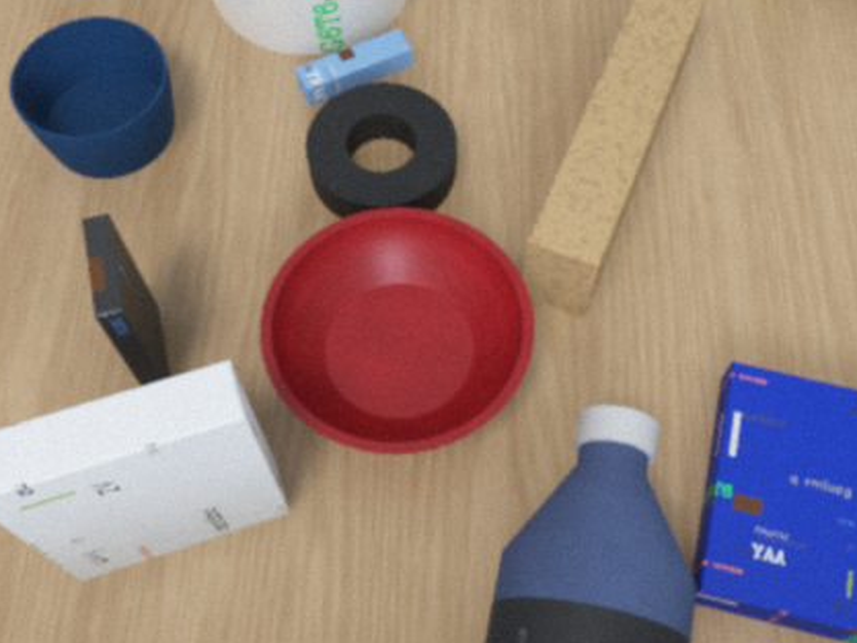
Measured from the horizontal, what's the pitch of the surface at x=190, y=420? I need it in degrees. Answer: 2°.
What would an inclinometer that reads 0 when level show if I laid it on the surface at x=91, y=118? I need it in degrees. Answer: 0°.
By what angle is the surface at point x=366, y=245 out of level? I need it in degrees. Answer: 52°.
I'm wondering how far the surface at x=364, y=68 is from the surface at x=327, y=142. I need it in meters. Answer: 0.051m.
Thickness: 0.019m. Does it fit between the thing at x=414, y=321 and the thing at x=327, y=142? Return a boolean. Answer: False
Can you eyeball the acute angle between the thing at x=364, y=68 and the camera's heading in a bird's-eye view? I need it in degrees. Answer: 64°.
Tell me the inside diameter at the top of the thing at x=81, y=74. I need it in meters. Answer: 0.067m.
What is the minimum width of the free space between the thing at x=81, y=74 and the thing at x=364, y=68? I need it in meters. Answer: 0.058m.
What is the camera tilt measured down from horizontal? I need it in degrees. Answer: 63°.
